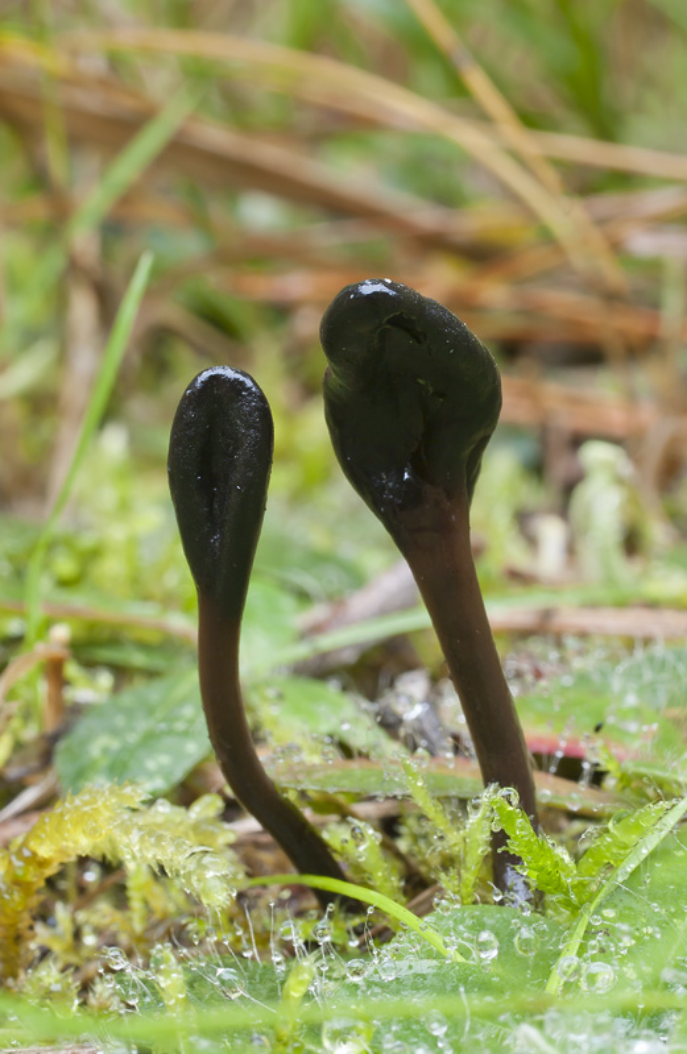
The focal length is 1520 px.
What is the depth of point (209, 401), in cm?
8.8
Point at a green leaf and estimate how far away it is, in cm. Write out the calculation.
Location: (139, 737)
Opposite edges: (58, 772), (202, 709)
Size in the image = sqrt((202 - 58)^2 + (772 - 709)^2) = 157 px
Actual size ≈ 1.2 cm
Depth = focal length * actual size / size in the image = 1520 * 1.2 / 157 = 11.6 cm
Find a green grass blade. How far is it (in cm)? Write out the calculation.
Location: (89, 430)
Opposite edges: (28, 643), (147, 253)
Size in the image = sqrt((147 - 28)^2 + (643 - 253)^2) = 408 px
Actual size ≈ 3.4 cm
Depth = focal length * actual size / size in the image = 1520 * 3.4 / 408 = 12.7 cm
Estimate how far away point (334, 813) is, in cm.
10.7
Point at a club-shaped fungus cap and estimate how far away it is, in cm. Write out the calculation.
Location: (220, 480)
Opposite edges: (220, 366), (223, 611)
Size in the image = sqrt((223 - 220)^2 + (611 - 366)^2) = 245 px
Actual size ≈ 1.4 cm
Depth = focal length * actual size / size in the image = 1520 * 1.4 / 245 = 8.7 cm
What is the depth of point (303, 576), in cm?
15.3
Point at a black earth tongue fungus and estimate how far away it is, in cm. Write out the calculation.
Location: (426, 490)
Opposite edges: (373, 279), (532, 896)
Size in the image = sqrt((532 - 373)^2 + (896 - 279)^2) = 637 px
Actual size ≈ 3.8 cm
Depth = focal length * actual size / size in the image = 1520 * 3.8 / 637 = 9.1 cm
